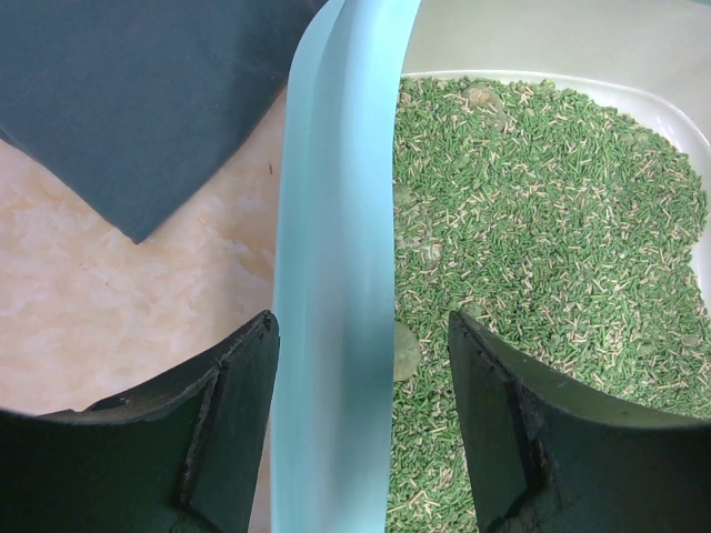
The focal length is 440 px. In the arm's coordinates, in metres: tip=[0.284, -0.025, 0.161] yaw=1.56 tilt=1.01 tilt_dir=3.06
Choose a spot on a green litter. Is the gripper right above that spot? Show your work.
Green litter: at (551, 217)
Going straight down, the gripper lands at: (363, 323)
Offset right in the image ≈ 0.148 m
Offset up in the image ≈ 0.076 m
Image right, in the arm's axes = (cos(yaw), sin(yaw)) = (cos(1.56), sin(1.56)) = (0.011, 1.000)
Image up, in the arm's axes = (-sin(yaw), cos(yaw)) = (-1.000, 0.011)
Move = offset right × image right + offset up × image up = 0.148 × (0.011, 1.000) + 0.076 × (-1.000, 0.011) = (-0.074, 0.149) m
Target = tip + move = (0.284, -0.025) + (-0.074, 0.149) = (0.210, 0.124) m
Distance to move = √((-0.074)² + 0.149²) = 0.166 m
Lined up (within 0.02 m)? 0.166 ≥ 0.02, so no
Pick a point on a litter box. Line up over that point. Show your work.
Litter box: at (638, 54)
Going straight down, the gripper lands at: (363, 323)
Offset right in the image ≈ 0.193 m
Offset up in the image ≈ 0.178 m
Image right, in the arm's axes = (cos(yaw), sin(yaw)) = (cos(1.56), sin(1.56)) = (0.011, 1.000)
Image up, in the arm's axes = (-sin(yaw), cos(yaw)) = (-1.000, 0.011)
Move = offset right × image right + offset up × image up = 0.193 × (0.011, 1.000) + 0.178 × (-1.000, 0.011) = (-0.176, 0.195) m
Target = tip + move = (0.284, -0.025) + (-0.176, 0.195) = (0.108, 0.170) m
Distance to move = √((-0.176)² + 0.195²) = 0.263 m
Lined up before moving (within 0.02 m)? 0.263 ≥ 0.02, so no
